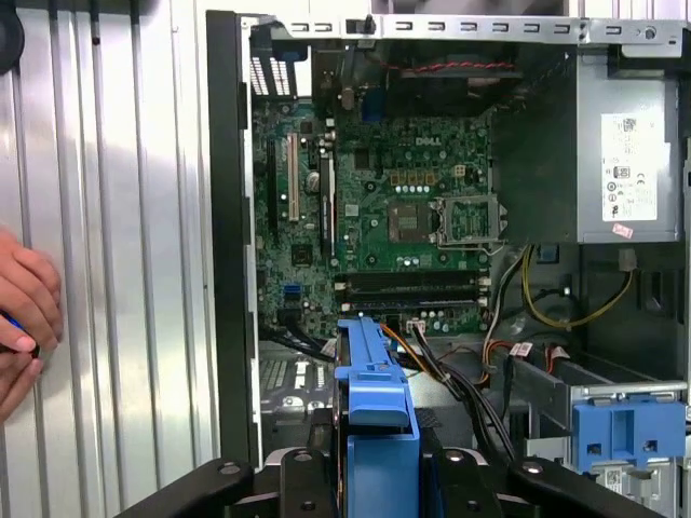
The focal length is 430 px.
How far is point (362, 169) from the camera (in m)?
0.44
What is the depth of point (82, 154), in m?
0.44
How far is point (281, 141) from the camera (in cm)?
43.2
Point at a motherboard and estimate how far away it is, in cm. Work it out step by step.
Location: (378, 215)
Edges: (376, 122), (379, 318)
Apparent size = √((379 − 376)² + (318 − 122)²) = 196 px
Physical size ≈ 20.1 cm
Distance = focal length × physical size ÷ apparent size = 430 × 20.1 ÷ 196 = 44.1 cm
